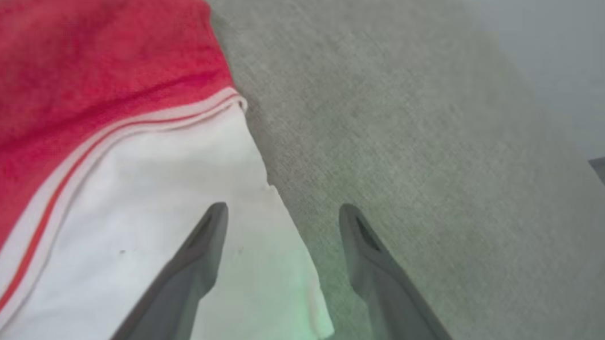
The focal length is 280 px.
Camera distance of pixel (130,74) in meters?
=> 0.106 metres.
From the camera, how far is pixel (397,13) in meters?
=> 0.174 metres.
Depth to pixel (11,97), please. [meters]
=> 0.087 metres.
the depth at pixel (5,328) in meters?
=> 0.090 metres.
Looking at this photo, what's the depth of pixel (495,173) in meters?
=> 0.183 metres.
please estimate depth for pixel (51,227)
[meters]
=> 0.092 metres.
